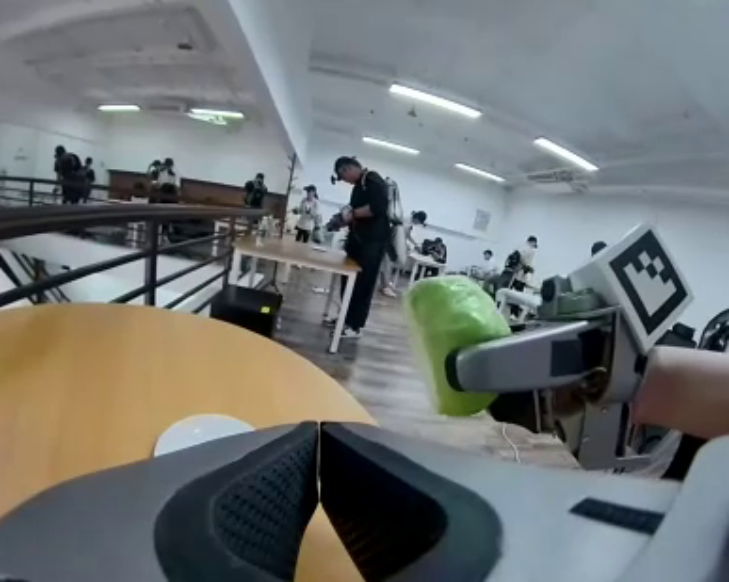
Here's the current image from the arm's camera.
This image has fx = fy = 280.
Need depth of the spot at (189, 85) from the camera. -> 4.63 m.
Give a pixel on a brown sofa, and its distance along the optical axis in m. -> I can't find the brown sofa in this picture.
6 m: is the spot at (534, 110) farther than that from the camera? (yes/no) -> no
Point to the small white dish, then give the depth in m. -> (200, 434), 0.35 m
